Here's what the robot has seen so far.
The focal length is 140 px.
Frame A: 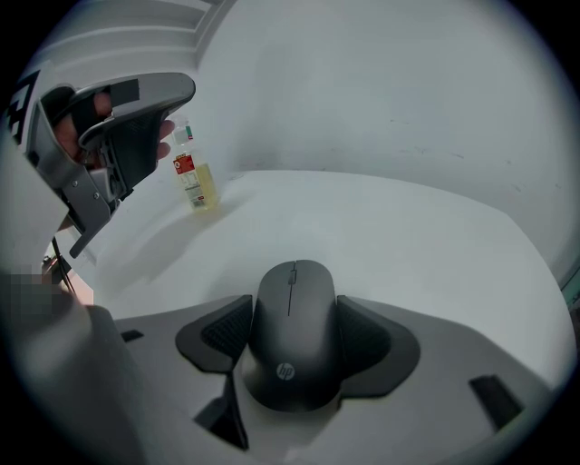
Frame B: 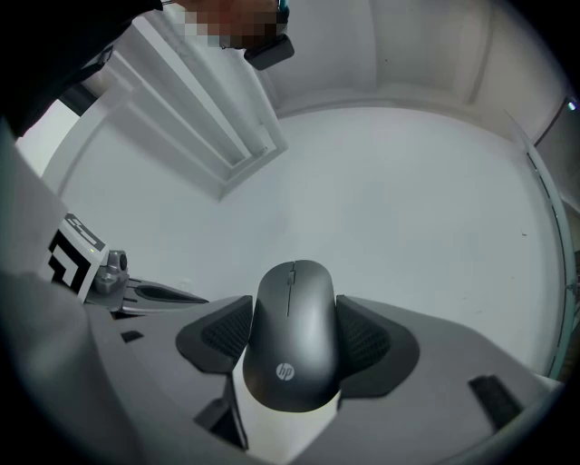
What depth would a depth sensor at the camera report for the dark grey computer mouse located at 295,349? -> In camera coordinates, the dark grey computer mouse located at 295,349 has a depth of 6.0 centimetres.
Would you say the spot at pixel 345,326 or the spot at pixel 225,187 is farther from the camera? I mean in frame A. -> Given the spot at pixel 345,326 and the spot at pixel 225,187, the farther one from the lens is the spot at pixel 225,187.
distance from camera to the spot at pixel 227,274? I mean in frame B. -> The spot at pixel 227,274 is at a depth of 77.3 centimetres.
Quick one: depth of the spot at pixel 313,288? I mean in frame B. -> In camera coordinates, the spot at pixel 313,288 has a depth of 9.0 centimetres.
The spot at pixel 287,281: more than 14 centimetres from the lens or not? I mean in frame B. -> no
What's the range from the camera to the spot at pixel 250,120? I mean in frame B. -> The spot at pixel 250,120 is at a depth of 81.8 centimetres.
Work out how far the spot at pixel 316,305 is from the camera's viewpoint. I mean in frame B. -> From the lens, the spot at pixel 316,305 is about 8.0 centimetres away.
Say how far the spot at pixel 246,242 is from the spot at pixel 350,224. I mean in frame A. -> The straight-line distance between the spot at pixel 246,242 and the spot at pixel 350,224 is 17.2 centimetres.
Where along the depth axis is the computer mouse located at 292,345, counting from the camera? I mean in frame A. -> The camera is separated from the computer mouse located at 292,345 by 6.2 centimetres.
